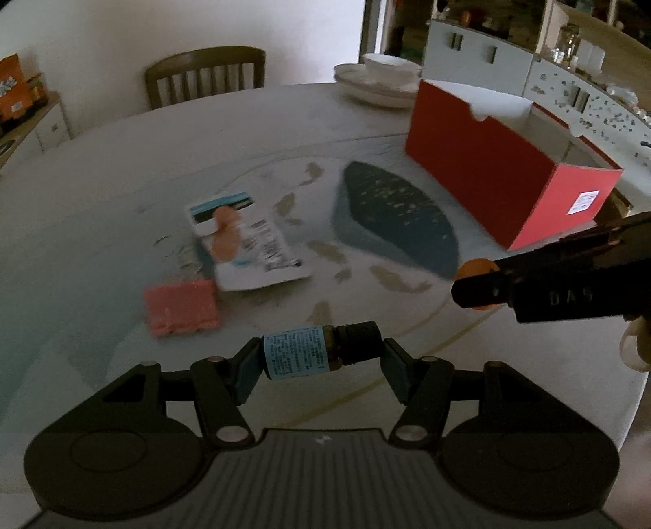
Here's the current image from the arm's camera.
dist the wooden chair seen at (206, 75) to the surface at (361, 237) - 43 inches
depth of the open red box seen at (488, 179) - 11 inches
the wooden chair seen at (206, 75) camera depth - 37 inches
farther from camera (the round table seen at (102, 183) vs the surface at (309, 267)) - the round table seen at (102, 183)
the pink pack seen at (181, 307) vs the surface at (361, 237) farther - the surface at (361, 237)
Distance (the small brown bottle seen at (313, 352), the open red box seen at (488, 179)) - 10 inches
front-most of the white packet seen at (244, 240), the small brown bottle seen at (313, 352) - the small brown bottle
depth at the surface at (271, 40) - 38 inches
